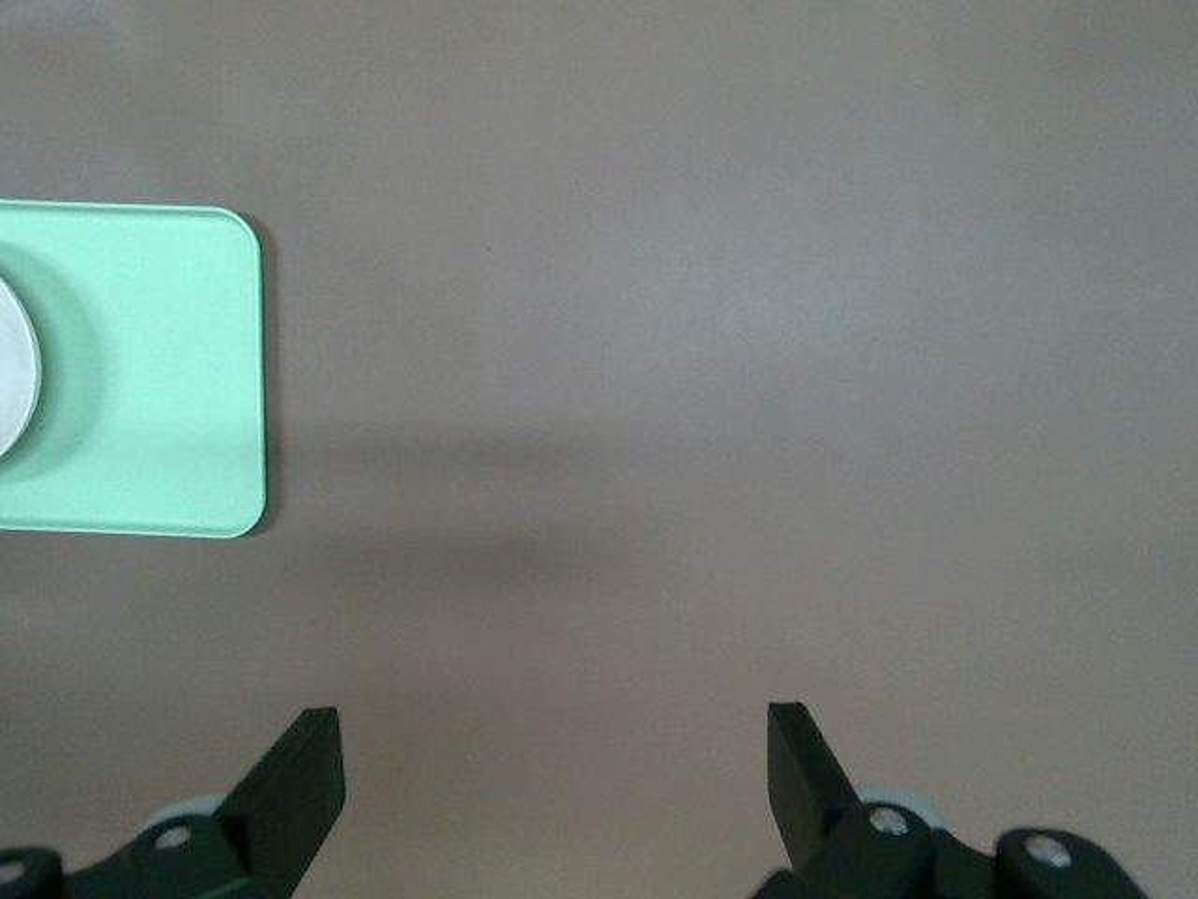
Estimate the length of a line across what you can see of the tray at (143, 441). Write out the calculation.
Actual size ≈ 26.5 cm
Opposite edges: (132, 206), (132, 532)
Size in the image = 532 - 206 = 326 px
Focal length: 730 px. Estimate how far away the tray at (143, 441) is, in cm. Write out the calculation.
Depth = focal length * actual size / size in the image = 730 * 26.5 / 326 = 59.3 cm
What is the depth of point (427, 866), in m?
0.641
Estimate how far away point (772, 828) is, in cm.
62.6
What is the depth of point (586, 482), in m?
0.590
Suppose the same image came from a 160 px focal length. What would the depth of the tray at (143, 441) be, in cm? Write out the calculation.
Depth = focal length * actual size / size in the image = 160 * 26.5 / 326 = 13.0 cm
